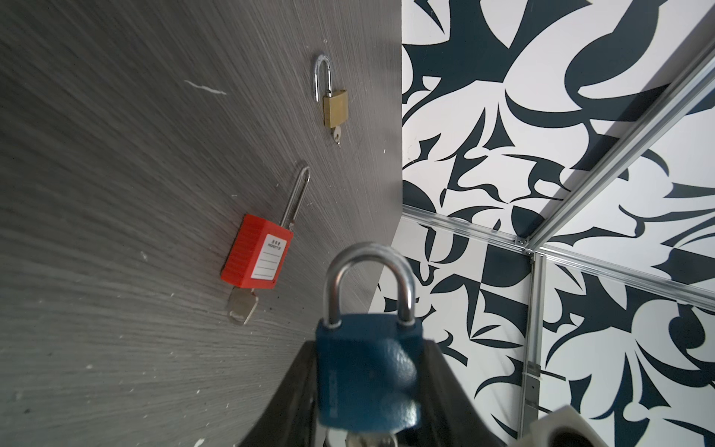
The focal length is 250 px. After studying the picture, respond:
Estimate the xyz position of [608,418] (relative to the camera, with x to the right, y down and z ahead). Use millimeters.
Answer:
(578, 462, 599)

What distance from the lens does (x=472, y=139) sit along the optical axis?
577mm

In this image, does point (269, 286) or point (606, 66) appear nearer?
point (269, 286)

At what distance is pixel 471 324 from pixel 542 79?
0.599 m

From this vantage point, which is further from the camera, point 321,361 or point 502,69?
point 502,69

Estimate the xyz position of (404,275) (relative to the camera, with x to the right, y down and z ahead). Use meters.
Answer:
(0.013, 0.019, 0.083)

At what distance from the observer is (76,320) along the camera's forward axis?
0.106 meters

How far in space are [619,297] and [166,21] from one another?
3.464ft

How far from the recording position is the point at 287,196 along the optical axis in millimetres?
224

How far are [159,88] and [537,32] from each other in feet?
1.593

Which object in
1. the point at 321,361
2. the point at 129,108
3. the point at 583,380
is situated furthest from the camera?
the point at 583,380

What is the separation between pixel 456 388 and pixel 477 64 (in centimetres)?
50.7

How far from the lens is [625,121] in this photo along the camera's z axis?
42.9cm

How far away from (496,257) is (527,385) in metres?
0.329

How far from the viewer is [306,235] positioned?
27.1 cm

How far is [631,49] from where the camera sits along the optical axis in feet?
1.161

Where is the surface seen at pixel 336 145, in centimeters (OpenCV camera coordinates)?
(-3.5, -7.3, 28.7)

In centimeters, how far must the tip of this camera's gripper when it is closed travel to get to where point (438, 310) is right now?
73.4

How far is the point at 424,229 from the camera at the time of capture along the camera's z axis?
886 mm

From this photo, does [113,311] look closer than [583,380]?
Yes

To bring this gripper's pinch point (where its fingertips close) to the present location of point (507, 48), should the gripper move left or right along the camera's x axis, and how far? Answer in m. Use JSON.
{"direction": "right", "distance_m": 0.228}

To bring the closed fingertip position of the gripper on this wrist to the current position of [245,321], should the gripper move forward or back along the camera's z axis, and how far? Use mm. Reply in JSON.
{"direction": "forward", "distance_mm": 83}

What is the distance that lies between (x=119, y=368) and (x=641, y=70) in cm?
64.2

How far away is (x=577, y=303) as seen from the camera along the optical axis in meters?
0.720

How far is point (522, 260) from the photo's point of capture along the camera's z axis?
79.6cm

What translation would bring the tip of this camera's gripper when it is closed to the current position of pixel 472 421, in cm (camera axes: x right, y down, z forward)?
(2.4, -0.7, -3.8)

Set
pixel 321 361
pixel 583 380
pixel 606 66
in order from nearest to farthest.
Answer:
pixel 321 361 < pixel 606 66 < pixel 583 380
